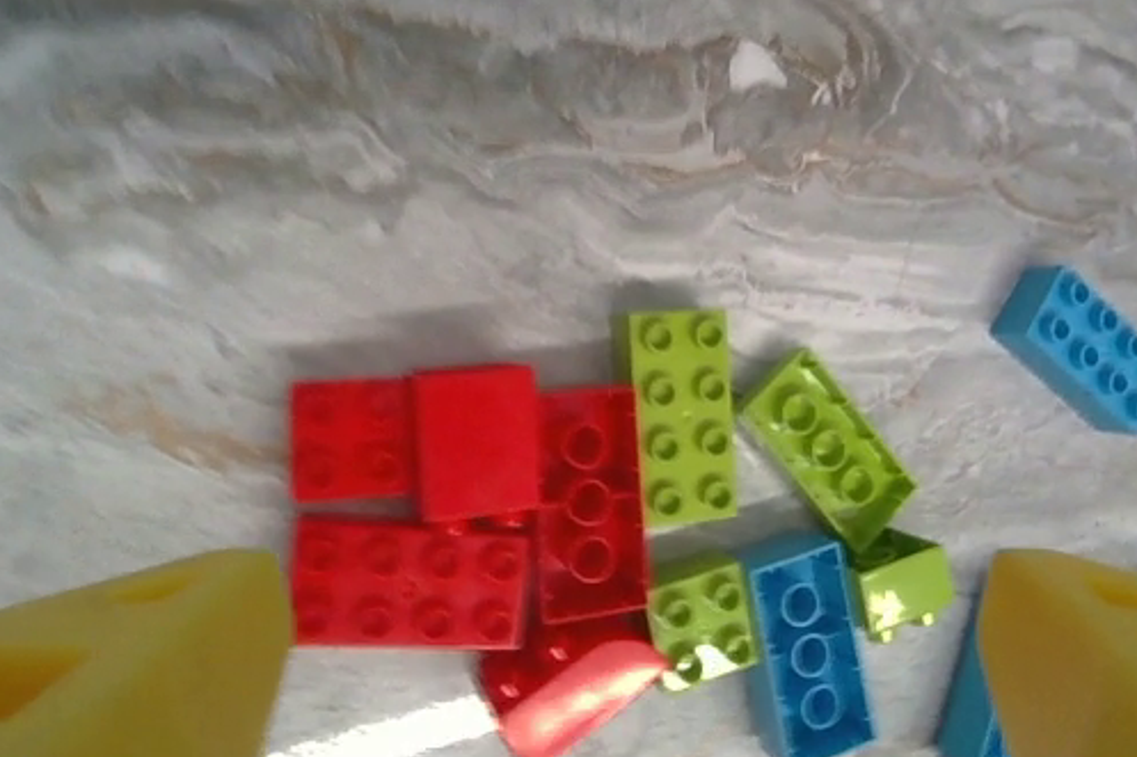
Quick check: width of the lime green brick at 799,415 (metres)?
around 0.030 meters
How far should the jaws open to grab the studded green brick at 678,351 (metres)?
around 0.030 meters
Depth estimate for the studded green brick at 678,351, please. (Unit: metres)
around 0.270 meters
How far is the blue brick at 1058,328 from where the picture was taken (metres)?
around 0.317 meters
how far away is the lime green brick at 799,415 from the camera in this shot
(Unit: metres)
around 0.295 meters
Please estimate the real-world length of the studded green brick at 678,351, taking its longest visible dimension. (Unit: metres)
around 0.063 meters
Find the real distance, not the image one, between the lime green brick at 799,415 and the blue brick at 1058,328. (Unit: metres)
around 0.102 meters
